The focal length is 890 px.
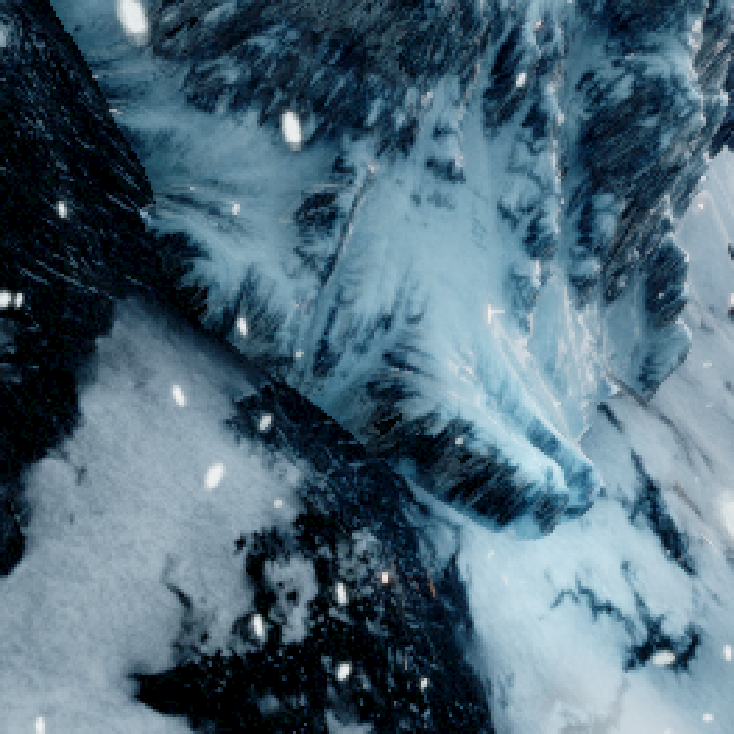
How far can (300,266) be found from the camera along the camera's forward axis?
8016mm

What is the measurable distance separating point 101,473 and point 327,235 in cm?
353

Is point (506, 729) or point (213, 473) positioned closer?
point (213, 473)

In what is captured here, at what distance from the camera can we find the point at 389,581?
21.6ft

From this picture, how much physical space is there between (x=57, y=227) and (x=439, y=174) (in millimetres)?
4867

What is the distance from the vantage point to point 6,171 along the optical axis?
5.82 metres

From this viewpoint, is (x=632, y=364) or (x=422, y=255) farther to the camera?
(x=632, y=364)

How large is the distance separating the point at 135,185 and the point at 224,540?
332 centimetres

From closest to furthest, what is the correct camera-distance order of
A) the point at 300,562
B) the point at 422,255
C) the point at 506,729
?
the point at 300,562
the point at 506,729
the point at 422,255

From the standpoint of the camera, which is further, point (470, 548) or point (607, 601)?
point (607, 601)

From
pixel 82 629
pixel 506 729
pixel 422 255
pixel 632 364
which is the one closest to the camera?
pixel 82 629

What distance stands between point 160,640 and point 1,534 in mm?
1135

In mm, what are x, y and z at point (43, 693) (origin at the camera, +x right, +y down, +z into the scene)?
(-1757, 1747, 4669)

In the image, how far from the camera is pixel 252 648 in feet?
18.2

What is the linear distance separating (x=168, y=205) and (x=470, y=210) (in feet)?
12.6

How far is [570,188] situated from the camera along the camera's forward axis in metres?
11.6

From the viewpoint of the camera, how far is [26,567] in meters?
4.88

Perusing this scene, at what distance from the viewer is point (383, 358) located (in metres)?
8.55

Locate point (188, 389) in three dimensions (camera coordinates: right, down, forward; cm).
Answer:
(-137, 16, 658)

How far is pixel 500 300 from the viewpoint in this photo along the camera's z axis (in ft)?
33.7

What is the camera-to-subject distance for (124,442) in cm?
578

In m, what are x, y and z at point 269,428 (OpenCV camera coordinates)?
(-0.81, 0.47, 6.98)

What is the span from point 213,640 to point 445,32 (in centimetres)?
661
